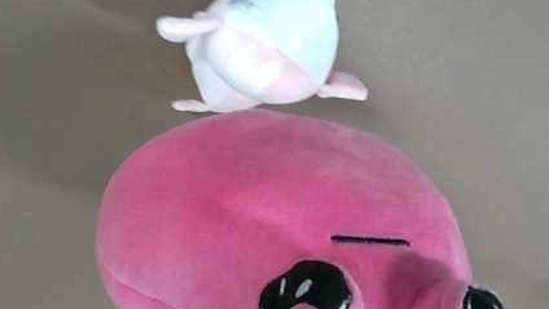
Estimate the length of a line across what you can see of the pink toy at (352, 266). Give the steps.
Actual size ~ 16.1 cm
Edge pixels: (99, 219), (492, 292)
Apparent size = sqrt((492 - 99)**2 + (292 - 219)**2) = 400 px
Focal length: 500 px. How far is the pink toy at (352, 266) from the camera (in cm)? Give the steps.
Distance = focal length * actual size / apparent size = 500 * 16.1 / 400 = 20.1 cm
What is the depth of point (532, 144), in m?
0.685
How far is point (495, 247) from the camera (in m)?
0.740
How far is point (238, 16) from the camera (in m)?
0.343
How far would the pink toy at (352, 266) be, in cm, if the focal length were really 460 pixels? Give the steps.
Distance = focal length * actual size / apparent size = 460 * 16.1 / 400 = 18.5 cm
